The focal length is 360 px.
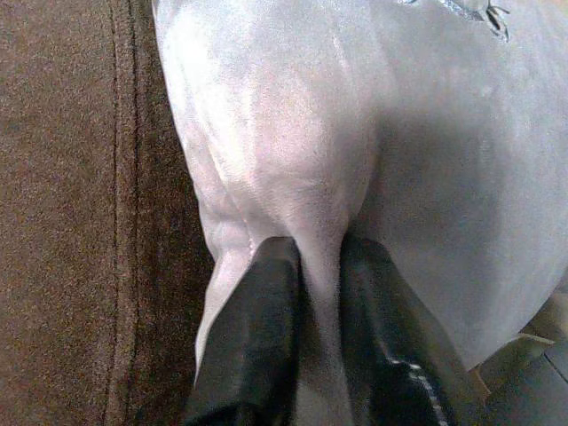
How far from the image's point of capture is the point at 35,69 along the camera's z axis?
14.9 centimetres

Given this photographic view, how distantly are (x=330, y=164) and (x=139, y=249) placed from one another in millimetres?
106

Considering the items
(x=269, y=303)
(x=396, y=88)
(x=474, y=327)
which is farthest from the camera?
(x=474, y=327)

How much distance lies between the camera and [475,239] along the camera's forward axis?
11.7 cm

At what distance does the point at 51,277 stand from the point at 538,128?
0.194 meters

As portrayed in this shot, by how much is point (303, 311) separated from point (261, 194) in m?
0.029

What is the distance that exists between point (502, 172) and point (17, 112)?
0.182 metres

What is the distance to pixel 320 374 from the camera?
86mm

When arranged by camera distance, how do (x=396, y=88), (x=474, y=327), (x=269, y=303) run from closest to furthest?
1. (x=269, y=303)
2. (x=396, y=88)
3. (x=474, y=327)

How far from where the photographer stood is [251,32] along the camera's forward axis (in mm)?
87

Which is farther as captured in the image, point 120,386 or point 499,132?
point 120,386

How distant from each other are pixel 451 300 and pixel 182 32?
0.119 m

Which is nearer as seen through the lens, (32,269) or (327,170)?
(327,170)

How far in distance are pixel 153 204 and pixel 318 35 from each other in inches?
4.17

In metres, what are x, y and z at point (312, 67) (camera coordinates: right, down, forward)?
(0.006, -0.034, 0.083)

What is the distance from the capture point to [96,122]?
154 mm

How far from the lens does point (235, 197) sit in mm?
95

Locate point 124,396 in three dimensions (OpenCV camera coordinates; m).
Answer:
(-0.066, 0.075, 0.149)

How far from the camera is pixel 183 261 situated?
0.165 metres

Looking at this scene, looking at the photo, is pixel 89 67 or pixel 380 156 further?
pixel 89 67

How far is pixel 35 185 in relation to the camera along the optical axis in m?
0.144

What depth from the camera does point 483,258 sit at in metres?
0.122

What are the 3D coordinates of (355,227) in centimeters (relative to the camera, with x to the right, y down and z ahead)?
(1.8, 0.3, 9.6)
